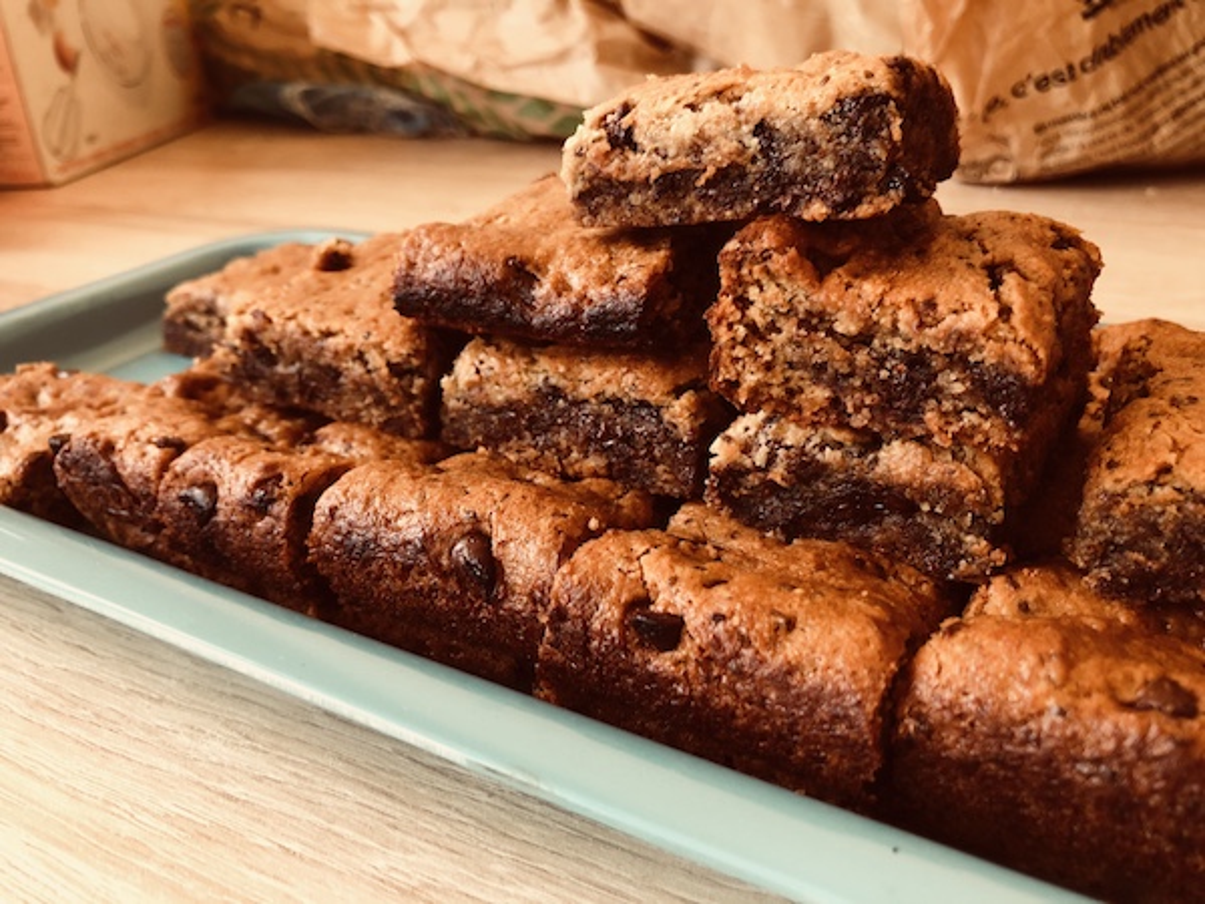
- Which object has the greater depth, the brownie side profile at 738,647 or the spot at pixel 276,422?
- the spot at pixel 276,422
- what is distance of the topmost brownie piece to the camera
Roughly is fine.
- ~0.24 m
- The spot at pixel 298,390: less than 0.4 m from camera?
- yes
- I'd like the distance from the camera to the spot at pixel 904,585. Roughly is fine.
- ~0.24 m
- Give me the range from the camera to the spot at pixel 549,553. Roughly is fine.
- ~0.25 m
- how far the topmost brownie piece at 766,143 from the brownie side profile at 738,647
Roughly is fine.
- ~0.07 m
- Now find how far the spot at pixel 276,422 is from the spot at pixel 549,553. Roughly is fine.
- ~0.07 m
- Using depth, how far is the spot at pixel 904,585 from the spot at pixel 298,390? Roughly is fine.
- ~0.11 m
